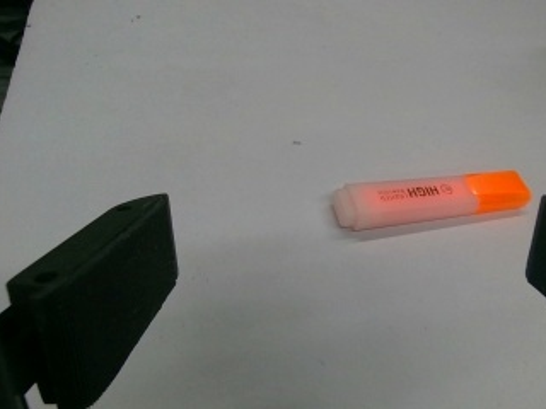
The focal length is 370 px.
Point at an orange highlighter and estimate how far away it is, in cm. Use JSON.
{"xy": [430, 200], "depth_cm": 20.1}
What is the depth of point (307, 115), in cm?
24.0
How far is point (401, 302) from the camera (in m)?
0.18
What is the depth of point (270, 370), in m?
0.15
